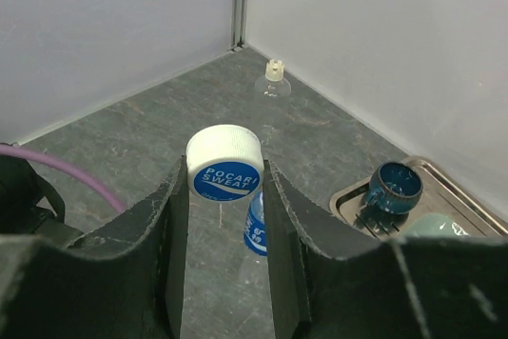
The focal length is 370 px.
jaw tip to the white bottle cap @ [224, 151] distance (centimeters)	2.1
